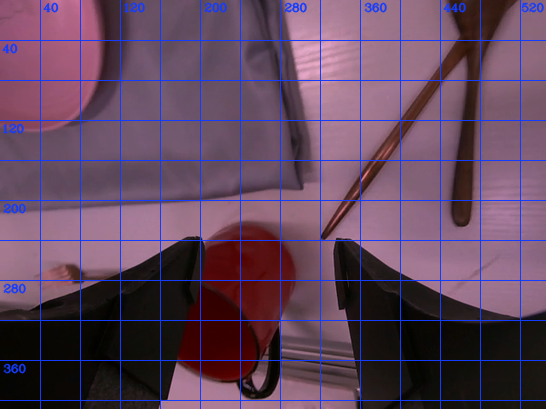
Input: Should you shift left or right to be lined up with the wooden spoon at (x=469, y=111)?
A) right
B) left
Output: A
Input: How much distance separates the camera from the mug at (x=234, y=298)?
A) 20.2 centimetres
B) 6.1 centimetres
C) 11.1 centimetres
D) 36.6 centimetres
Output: A
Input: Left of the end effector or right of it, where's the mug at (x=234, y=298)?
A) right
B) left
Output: B
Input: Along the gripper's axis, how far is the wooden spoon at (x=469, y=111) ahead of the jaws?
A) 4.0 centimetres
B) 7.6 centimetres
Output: B
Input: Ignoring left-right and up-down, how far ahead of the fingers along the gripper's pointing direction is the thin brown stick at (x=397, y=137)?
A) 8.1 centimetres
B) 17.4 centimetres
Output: A
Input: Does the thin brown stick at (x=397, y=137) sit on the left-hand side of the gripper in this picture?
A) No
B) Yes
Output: A
